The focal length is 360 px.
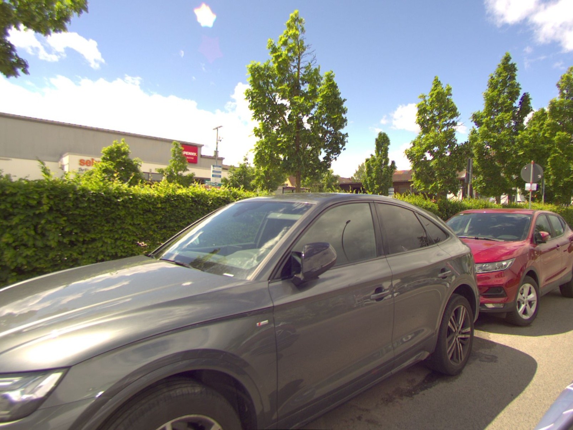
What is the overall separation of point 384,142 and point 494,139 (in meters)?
26.0

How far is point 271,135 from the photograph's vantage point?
26.7 feet

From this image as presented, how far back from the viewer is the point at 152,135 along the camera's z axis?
40364 mm

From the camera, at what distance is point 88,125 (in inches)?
1431

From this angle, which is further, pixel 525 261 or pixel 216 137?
pixel 216 137

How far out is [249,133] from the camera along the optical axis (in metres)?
9.26

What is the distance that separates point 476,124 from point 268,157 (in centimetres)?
1345

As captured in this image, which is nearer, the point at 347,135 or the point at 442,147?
the point at 347,135

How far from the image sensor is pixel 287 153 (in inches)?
358

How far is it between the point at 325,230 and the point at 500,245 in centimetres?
258

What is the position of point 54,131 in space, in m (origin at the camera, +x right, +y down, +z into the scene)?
(-22.46, -7.80, 34.81)

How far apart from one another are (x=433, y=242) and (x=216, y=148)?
24.7 meters

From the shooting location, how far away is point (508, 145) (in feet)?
52.1

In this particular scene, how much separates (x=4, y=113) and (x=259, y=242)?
38742mm

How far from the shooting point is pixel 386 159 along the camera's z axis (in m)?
41.1

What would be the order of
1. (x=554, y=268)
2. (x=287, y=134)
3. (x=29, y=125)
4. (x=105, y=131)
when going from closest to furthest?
(x=554, y=268) → (x=287, y=134) → (x=29, y=125) → (x=105, y=131)

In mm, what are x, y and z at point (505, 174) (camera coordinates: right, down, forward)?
(11298, -2017, 18107)

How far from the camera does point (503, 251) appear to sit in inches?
186

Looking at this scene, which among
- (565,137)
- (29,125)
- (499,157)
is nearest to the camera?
(499,157)

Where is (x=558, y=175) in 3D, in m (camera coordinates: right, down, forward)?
(17.48, -2.42, 22.49)

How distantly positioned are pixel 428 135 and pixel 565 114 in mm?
16463

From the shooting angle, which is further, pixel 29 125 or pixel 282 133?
pixel 29 125

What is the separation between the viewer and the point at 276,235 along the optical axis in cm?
390
